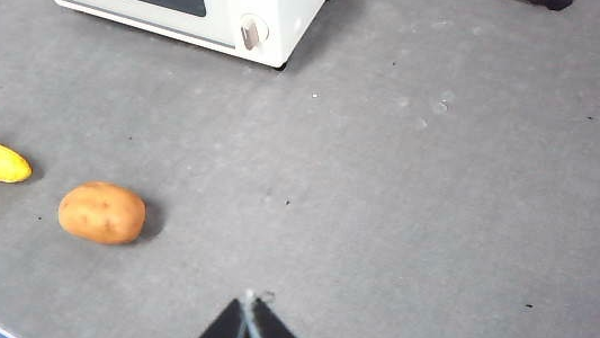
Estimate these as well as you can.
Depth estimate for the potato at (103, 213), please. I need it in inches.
19.8 inches.
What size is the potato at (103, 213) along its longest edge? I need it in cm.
8.6 centimeters.
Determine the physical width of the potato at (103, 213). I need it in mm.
61 millimeters.
